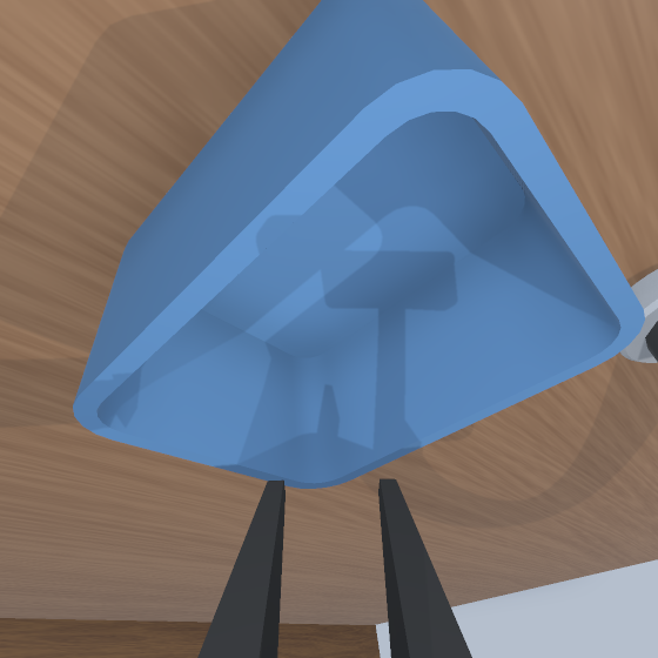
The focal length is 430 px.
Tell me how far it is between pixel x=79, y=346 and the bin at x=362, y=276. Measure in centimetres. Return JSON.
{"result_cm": 17.4}

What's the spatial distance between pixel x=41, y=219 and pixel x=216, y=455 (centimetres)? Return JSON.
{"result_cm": 13.2}

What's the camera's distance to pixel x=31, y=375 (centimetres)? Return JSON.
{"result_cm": 27.2}

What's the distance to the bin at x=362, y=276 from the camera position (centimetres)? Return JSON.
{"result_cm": 23.4}

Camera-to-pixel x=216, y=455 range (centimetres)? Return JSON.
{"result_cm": 19.6}

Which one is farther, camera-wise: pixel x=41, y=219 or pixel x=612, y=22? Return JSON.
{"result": "pixel x=41, y=219"}

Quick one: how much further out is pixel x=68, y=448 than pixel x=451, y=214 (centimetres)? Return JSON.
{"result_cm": 13.8}

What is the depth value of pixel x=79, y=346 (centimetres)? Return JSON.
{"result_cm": 25.6}

